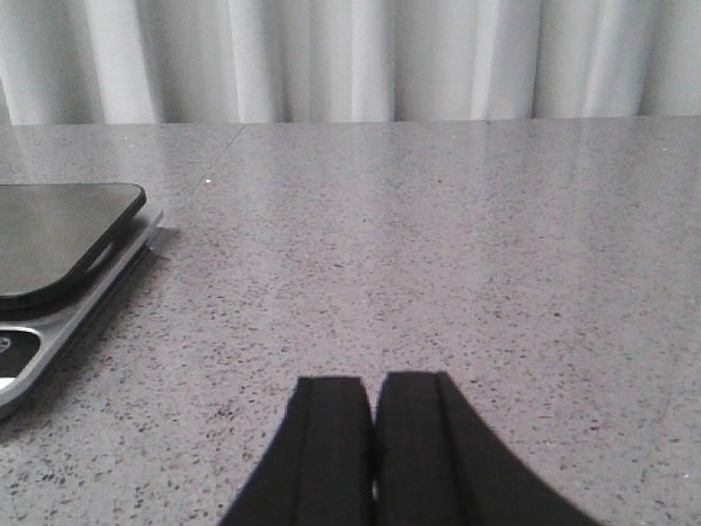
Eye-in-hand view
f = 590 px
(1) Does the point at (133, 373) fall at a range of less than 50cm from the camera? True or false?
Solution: True
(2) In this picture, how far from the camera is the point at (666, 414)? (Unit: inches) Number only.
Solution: 9.2
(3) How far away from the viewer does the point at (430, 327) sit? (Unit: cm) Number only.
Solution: 29.3
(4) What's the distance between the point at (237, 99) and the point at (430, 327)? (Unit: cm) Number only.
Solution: 47.7
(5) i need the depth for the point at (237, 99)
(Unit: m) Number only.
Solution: 0.681
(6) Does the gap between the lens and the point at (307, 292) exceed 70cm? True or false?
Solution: False
